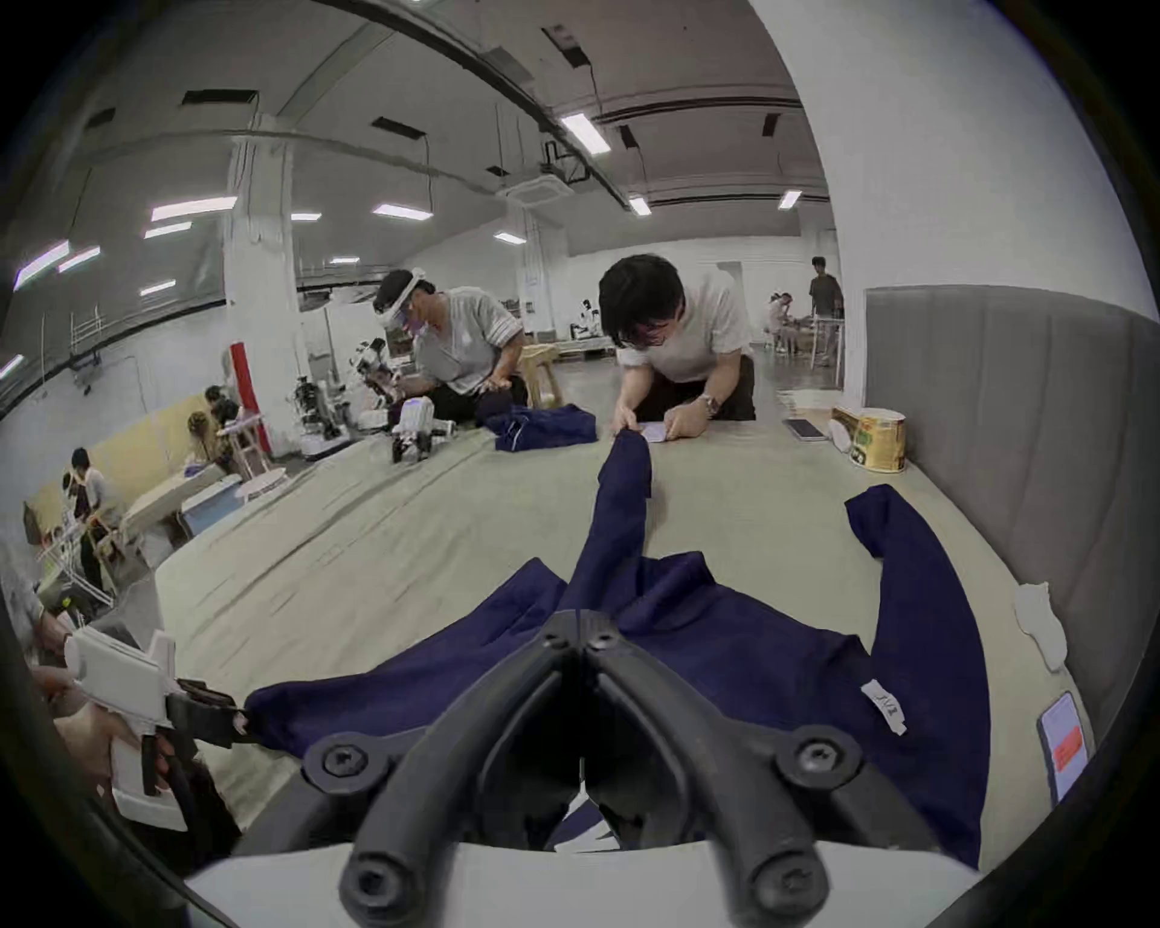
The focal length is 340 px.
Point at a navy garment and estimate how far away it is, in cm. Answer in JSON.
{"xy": [521, 430], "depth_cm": 89.0}
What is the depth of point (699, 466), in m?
0.666
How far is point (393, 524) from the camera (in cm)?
59.5
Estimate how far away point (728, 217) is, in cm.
657.1
